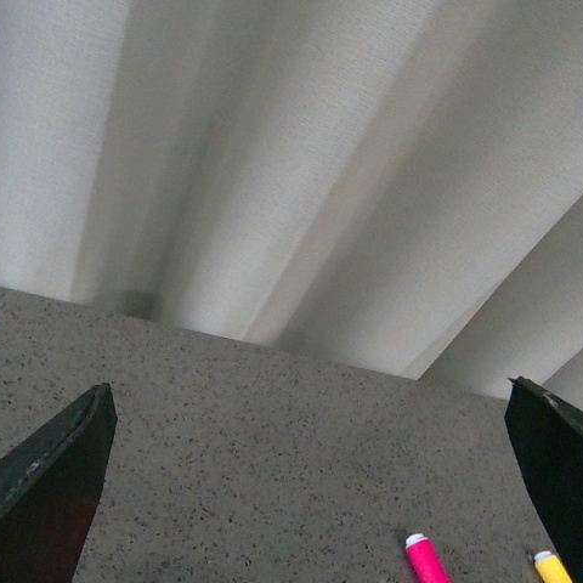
Right or left: which way to slide the gripper toward the pink pen @ column 426, row 562?
[A] left
[B] right

[B]

